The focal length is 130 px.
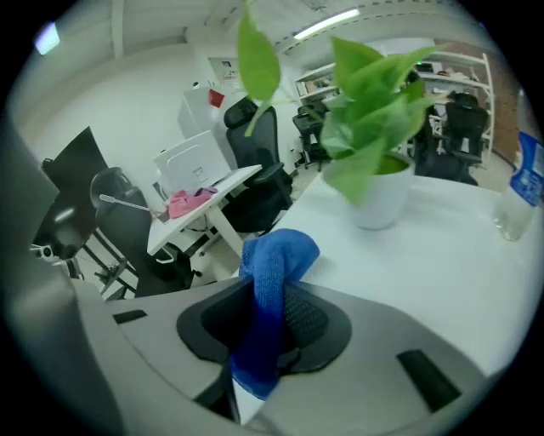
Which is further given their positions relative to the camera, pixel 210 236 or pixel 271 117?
pixel 210 236

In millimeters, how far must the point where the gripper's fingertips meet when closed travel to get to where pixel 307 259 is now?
45

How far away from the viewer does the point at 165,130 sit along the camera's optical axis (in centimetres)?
107.8

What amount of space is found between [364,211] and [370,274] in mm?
72

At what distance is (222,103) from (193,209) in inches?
44.52

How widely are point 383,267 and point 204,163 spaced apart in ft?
2.327

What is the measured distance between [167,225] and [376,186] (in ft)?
2.085

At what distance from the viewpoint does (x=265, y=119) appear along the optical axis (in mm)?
792

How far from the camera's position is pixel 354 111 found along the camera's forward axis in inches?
3.89

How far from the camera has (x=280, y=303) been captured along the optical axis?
0.085m

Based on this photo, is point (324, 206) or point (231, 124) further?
point (231, 124)

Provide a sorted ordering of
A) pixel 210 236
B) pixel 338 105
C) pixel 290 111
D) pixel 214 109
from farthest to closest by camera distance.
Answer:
pixel 290 111 > pixel 210 236 > pixel 214 109 > pixel 338 105

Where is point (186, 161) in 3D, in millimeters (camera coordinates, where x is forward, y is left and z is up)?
(506, 385, 244)

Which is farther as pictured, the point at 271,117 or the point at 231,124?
the point at 231,124

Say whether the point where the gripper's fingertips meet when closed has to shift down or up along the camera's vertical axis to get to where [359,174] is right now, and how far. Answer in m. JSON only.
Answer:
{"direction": "up", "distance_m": 0.081}

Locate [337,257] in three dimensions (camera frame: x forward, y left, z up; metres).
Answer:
(0.143, -0.082, -0.053)

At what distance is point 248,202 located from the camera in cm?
93.3

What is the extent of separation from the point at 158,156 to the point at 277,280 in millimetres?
659

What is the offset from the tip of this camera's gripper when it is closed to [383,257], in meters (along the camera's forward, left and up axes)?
(0.009, -0.138, 0.003)

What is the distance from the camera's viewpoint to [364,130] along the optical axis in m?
0.094

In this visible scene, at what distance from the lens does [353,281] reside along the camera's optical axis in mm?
113

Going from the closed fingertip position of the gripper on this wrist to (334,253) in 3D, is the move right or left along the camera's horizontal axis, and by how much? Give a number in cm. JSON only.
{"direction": "right", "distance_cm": 8.8}

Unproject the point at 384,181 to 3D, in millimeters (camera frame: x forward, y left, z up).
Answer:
(97, -110, 31)

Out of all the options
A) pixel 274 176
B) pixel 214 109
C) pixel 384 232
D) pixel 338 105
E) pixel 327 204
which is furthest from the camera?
pixel 214 109

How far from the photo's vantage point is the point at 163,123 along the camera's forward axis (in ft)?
3.399

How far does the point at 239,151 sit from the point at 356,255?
1162mm

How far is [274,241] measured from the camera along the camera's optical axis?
0.112 meters
